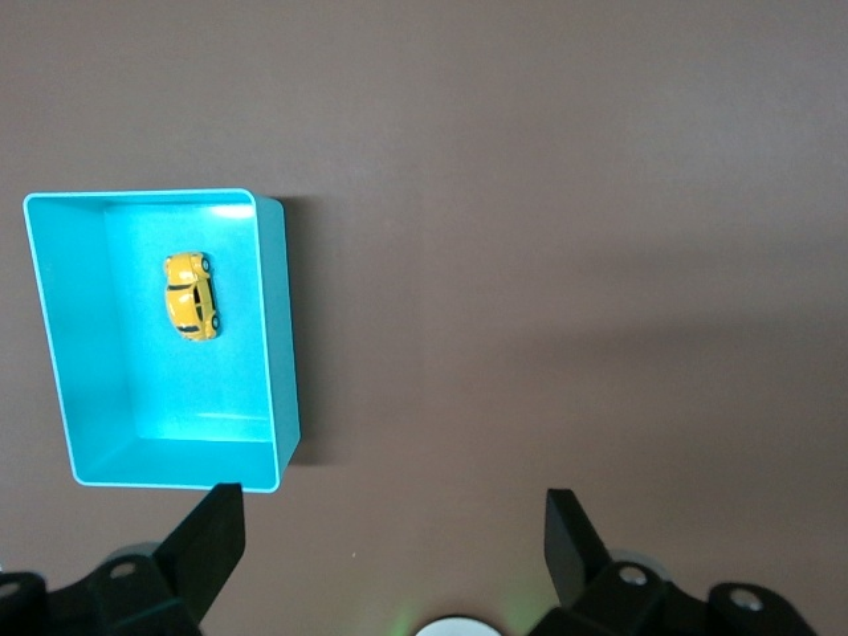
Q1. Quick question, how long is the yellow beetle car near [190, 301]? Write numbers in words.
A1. one hundred millimetres

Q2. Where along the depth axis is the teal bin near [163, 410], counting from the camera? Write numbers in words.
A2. six hundred fifty-eight millimetres

